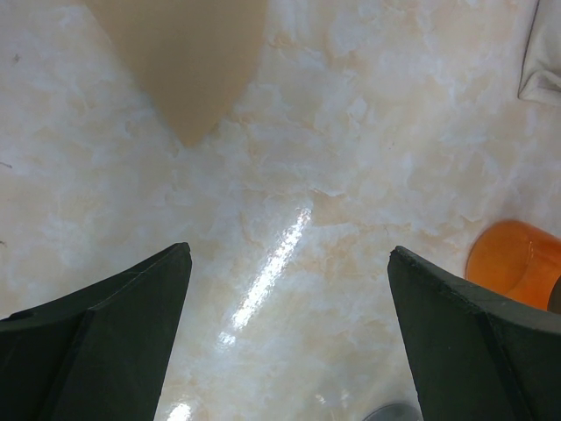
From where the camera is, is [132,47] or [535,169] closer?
[132,47]

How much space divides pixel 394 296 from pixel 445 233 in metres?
0.203

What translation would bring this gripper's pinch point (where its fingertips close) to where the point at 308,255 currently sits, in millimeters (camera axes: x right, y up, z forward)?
(18, -17, 127)

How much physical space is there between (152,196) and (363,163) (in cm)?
15.9

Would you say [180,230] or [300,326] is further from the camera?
[300,326]

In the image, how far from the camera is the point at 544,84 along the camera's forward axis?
0.945ft

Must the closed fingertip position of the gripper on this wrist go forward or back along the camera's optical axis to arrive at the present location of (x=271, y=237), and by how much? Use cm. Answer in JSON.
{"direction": "forward", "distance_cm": 11.4}

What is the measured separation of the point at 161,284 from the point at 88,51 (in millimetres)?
164

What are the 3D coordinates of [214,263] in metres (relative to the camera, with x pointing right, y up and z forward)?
(-0.052, -0.039, 0.254)

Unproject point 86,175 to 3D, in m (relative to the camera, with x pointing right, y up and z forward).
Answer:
(-0.126, 0.022, 0.216)

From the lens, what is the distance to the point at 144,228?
234 mm

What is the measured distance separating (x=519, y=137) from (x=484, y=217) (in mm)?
80

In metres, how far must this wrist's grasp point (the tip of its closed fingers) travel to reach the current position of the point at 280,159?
0.117

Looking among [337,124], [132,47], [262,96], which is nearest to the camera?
[132,47]

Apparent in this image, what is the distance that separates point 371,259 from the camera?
11.61 inches

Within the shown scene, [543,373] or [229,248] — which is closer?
[543,373]

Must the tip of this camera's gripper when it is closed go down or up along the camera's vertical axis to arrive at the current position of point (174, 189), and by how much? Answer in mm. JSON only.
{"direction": "up", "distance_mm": 34}

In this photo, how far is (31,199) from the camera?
0.210 m

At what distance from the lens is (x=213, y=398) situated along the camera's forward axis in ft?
0.919

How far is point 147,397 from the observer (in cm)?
10.7

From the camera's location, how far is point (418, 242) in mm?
307

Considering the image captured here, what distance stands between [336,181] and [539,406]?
0.215 meters

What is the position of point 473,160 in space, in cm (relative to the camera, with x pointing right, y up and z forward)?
(16.9, 4.6, 30.4)

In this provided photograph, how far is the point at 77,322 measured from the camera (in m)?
0.072

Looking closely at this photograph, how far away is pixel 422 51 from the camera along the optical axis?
265 millimetres

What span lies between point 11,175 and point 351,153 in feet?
0.742

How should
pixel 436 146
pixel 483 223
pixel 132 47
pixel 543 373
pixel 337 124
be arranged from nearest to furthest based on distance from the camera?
1. pixel 543 373
2. pixel 132 47
3. pixel 337 124
4. pixel 436 146
5. pixel 483 223
